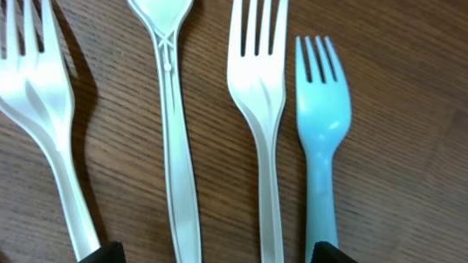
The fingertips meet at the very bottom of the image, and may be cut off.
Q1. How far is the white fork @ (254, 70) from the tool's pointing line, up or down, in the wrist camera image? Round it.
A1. 2 in up

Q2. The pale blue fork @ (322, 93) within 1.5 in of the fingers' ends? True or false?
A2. false

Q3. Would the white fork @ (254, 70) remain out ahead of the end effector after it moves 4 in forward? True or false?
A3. false

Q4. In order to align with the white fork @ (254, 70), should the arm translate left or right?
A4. right

